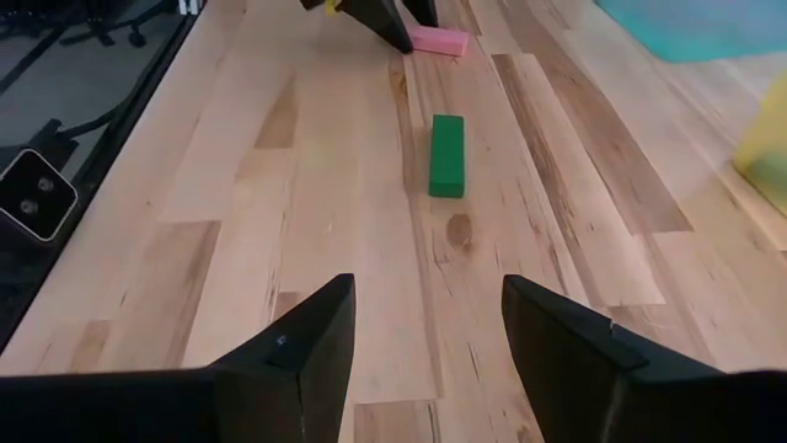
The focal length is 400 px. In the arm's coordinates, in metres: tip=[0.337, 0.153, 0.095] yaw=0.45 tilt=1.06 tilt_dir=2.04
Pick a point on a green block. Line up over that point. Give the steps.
Green block: at (445, 153)
Where the gripper would land: (430, 406)
Gap right in the picture ~ 0.017 m
Gap up in the picture ~ 0.165 m
Picture right, in the arm's axes = (cos(yaw), sin(yaw)) = (cos(0.45), sin(0.45)) = (0.900, 0.435)
Picture up, in the arm's axes = (-sin(yaw), cos(yaw)) = (-0.435, 0.900)
Move = gap right * picture right + gap up * picture up = 0.017 * (0.900, 0.435) + 0.165 * (-0.435, 0.900) = (-0.056, 0.156) m
Target = tip + move = (0.337, 0.153) + (-0.056, 0.156) = (0.281, 0.309) m
Distance to move = sqrt((-0.056)**2 + 0.156**2) = 0.166 m
Lined up already (within 0.02 m)? 0.166 >= 0.02, so no
